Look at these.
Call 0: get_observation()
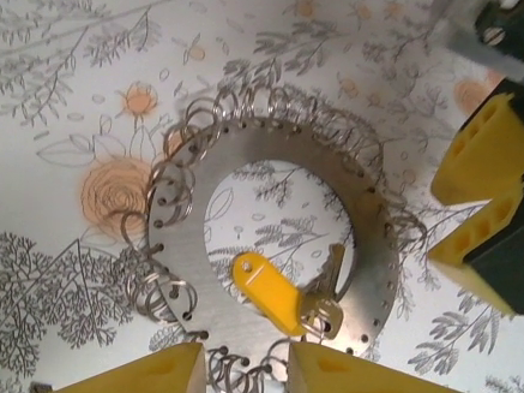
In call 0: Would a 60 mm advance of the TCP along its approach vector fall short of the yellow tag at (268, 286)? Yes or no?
Yes.

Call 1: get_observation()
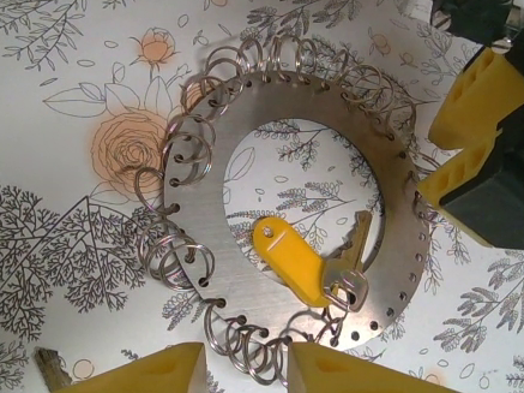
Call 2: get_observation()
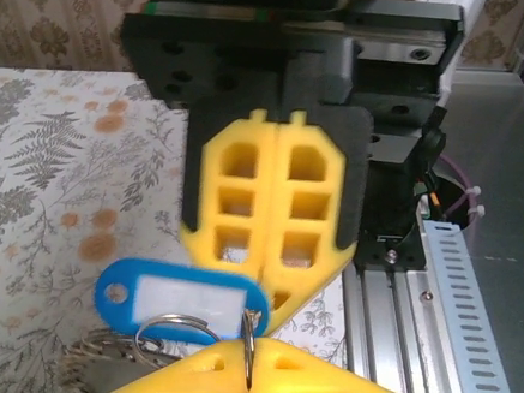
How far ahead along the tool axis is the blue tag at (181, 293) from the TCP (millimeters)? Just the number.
31

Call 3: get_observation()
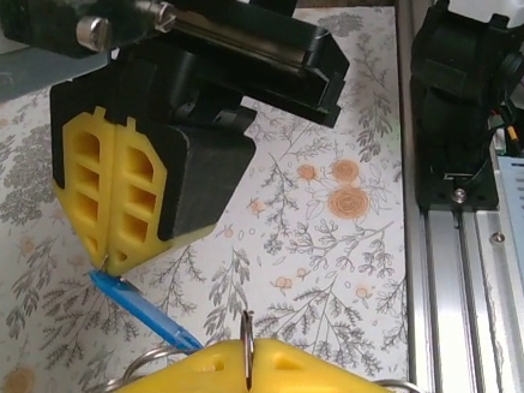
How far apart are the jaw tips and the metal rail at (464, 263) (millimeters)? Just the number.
370

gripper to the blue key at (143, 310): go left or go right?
left

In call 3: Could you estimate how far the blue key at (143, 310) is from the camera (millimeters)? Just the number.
161

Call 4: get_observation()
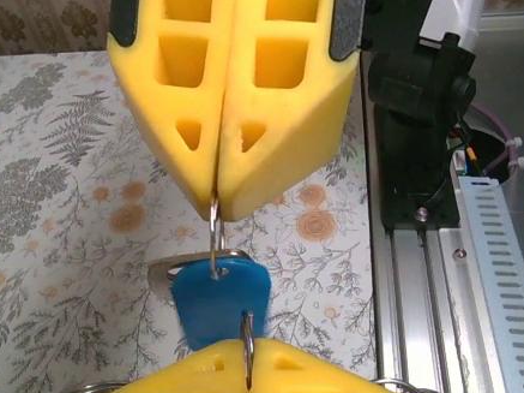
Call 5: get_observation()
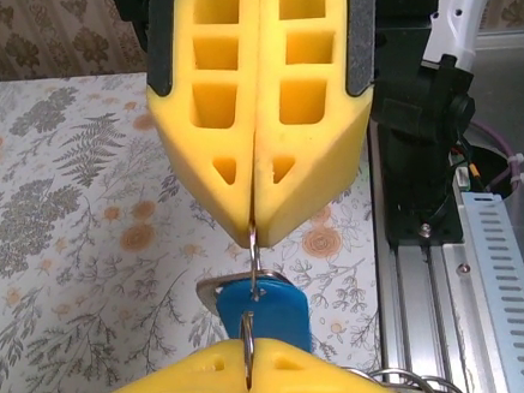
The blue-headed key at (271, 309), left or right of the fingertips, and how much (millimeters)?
right 6

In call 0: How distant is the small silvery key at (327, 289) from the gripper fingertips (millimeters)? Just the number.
154

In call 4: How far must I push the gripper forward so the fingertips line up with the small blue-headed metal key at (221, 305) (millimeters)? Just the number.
13

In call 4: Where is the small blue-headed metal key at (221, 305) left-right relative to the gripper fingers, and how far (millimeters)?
left 6

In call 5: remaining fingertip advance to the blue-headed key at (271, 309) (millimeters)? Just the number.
16

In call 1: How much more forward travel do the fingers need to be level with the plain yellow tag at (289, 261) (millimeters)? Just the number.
107

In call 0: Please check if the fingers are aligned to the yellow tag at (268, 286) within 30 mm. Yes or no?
No.

